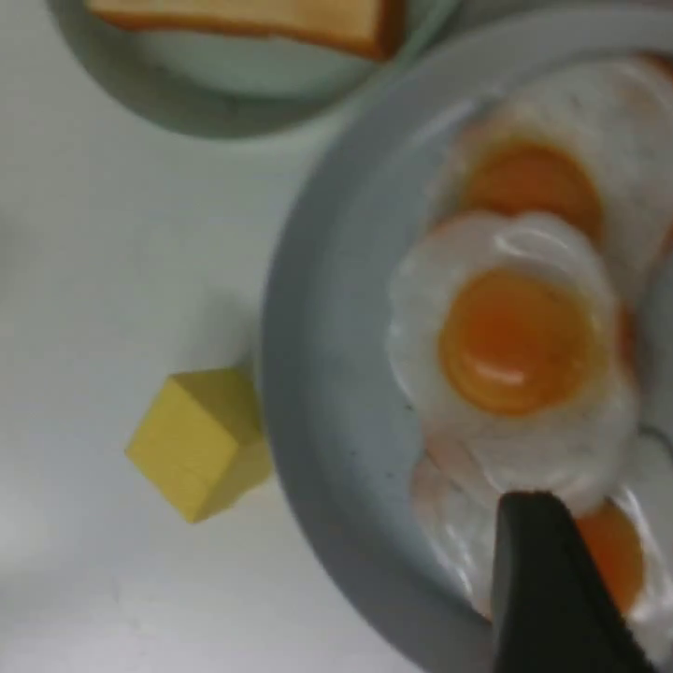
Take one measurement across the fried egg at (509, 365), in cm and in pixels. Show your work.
Real size ≈ 6.4 cm
Endpoints: (399, 385), (624, 346)
Size in pixels = √((624 - 399)² + (385 - 346)²) = 228 px
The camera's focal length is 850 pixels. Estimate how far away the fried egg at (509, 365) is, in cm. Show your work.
Distance = focal length × real size / size in pixels = 850 × 6.4 / 228 = 23.9 cm
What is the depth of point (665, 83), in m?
0.214
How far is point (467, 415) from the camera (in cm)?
23.9
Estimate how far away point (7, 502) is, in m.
0.364
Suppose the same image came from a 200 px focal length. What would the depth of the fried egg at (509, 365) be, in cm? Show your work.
Distance = focal length × real size / size in pixels = 200 × 6.4 / 228 = 5.6 cm
